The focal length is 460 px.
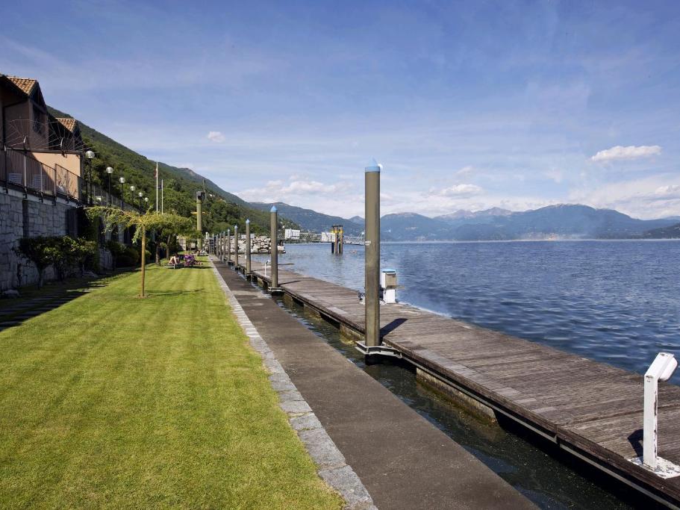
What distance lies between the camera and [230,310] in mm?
13739

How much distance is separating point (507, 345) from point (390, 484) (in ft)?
18.8

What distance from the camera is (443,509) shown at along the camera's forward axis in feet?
11.9

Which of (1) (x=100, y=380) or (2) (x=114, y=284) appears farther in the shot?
(2) (x=114, y=284)

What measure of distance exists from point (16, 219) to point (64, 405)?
1444 cm

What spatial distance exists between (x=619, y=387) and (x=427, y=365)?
114 inches

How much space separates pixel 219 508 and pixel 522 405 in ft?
12.6

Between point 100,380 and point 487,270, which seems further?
point 487,270

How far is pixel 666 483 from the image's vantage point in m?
3.88

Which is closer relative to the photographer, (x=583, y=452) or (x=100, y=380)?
(x=583, y=452)

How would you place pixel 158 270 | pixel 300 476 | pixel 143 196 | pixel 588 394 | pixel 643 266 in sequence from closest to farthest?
pixel 300 476, pixel 588 394, pixel 158 270, pixel 643 266, pixel 143 196

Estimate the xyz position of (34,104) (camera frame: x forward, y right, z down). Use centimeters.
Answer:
(2492, -1640, -806)

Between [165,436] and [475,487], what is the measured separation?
3056 millimetres

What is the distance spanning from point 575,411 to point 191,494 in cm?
439

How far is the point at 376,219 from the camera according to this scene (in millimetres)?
8665

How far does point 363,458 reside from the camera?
14.6ft

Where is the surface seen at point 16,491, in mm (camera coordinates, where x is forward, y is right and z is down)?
(3668, -2556, 1873)

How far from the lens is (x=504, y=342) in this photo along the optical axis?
30.3ft

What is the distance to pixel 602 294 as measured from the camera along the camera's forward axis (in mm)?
28806

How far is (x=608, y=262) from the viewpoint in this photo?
65.3 metres

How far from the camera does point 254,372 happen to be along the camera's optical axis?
7.12 metres

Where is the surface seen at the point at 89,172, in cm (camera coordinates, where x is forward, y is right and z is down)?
(2510, -1355, -445)

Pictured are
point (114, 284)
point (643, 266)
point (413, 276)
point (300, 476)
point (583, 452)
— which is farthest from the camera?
point (643, 266)
